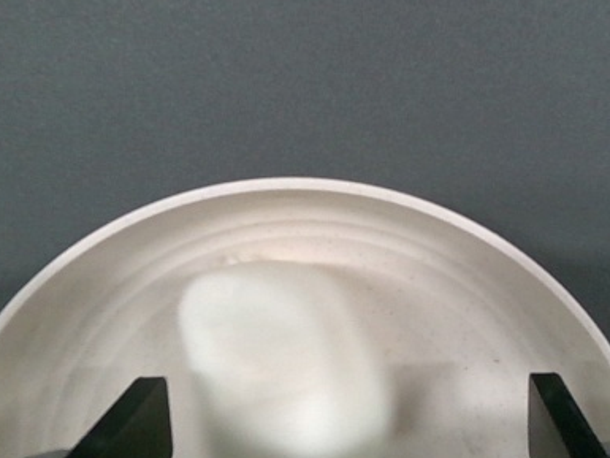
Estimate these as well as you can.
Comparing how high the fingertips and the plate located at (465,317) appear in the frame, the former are lower.
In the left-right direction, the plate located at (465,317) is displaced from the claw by 3cm right.
